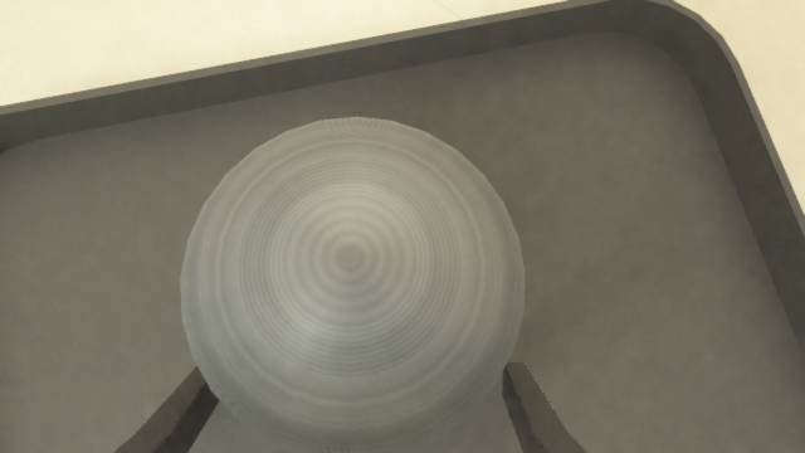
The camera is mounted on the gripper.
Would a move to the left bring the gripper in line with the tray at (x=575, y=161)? No
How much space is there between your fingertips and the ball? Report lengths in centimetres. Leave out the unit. 6.4
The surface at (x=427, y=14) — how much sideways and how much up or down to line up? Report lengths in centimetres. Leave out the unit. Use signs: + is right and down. [+1.9, -9.7]
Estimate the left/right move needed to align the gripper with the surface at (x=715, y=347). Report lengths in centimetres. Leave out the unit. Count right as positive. +9.8
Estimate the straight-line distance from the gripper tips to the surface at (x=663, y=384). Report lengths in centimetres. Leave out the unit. 8.2
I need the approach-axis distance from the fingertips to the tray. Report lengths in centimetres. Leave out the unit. 3.5
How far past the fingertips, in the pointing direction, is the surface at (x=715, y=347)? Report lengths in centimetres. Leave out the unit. 1.2
